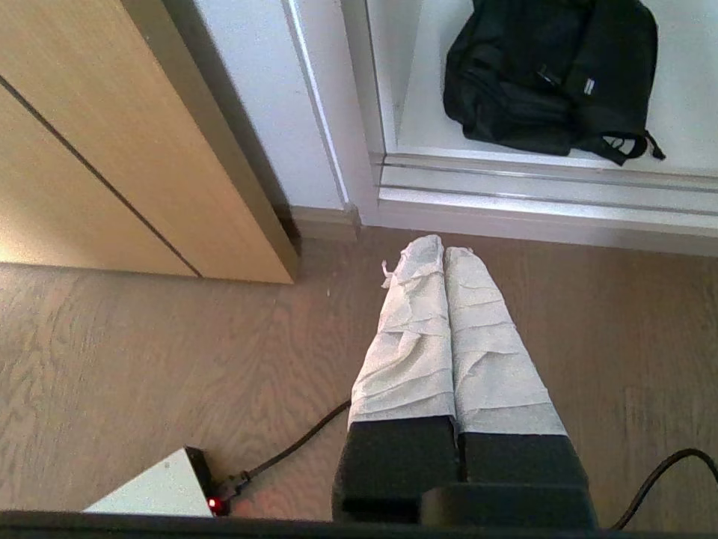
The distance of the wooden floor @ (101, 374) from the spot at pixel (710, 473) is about 90 centimeters.
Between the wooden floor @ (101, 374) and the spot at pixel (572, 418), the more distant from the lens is the wooden floor @ (101, 374).
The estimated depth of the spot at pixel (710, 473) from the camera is 61 centimeters.
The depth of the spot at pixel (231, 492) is 68 centimeters.
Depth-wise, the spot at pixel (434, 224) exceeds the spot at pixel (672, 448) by 16 centimeters.
